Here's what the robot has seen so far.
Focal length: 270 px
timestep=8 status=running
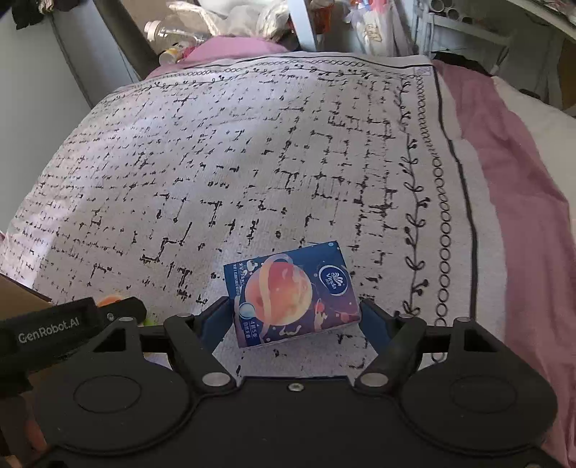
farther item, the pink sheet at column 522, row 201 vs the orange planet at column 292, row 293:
the pink sheet
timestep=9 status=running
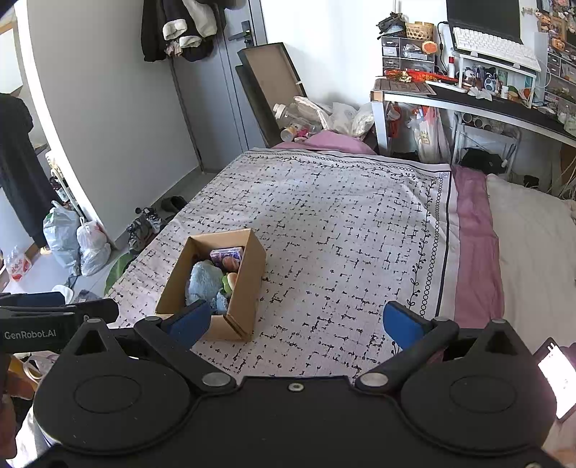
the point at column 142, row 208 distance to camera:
154.2 centimeters
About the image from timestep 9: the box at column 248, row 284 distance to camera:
45.6 centimeters
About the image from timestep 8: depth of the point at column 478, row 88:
29.7 centimeters
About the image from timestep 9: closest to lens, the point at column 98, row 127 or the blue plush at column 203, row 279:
the blue plush at column 203, row 279
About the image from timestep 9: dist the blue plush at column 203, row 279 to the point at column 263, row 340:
15.4 centimeters
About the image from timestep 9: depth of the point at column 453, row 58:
76.8 centimeters
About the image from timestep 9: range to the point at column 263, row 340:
43.1 centimeters
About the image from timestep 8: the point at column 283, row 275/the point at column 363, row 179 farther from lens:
the point at column 363, row 179
